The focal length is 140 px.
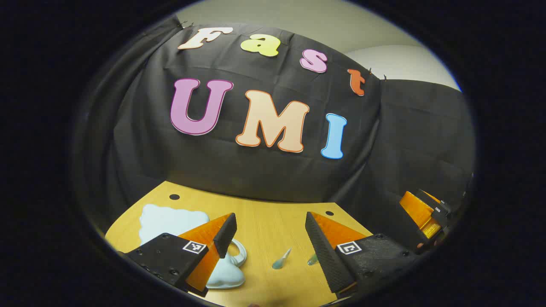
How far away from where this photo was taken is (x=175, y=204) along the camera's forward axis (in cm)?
43.8

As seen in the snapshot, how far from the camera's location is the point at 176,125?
0.51 m

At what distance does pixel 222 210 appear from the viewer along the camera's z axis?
0.51 metres

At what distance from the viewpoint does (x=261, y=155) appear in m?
0.63

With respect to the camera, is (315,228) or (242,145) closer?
(315,228)

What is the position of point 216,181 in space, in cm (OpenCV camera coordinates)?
(-27.9, 14.2, 62.8)

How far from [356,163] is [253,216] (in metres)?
0.70

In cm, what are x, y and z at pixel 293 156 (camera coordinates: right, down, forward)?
(10.0, 0.2, 65.3)

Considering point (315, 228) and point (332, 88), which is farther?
point (332, 88)

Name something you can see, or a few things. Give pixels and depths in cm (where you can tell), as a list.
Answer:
- pale blue suitcase [170,221]
- wooden table [264,221]: 50.7 cm

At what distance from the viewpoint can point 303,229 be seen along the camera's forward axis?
1.599 ft

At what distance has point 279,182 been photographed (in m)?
0.67

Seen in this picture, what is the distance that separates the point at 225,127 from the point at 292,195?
515 millimetres

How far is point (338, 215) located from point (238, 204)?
534mm

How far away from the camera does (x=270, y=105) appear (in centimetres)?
58.4

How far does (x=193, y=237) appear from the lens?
3.00 inches

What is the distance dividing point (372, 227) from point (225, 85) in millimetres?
1135

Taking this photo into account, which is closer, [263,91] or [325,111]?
[263,91]
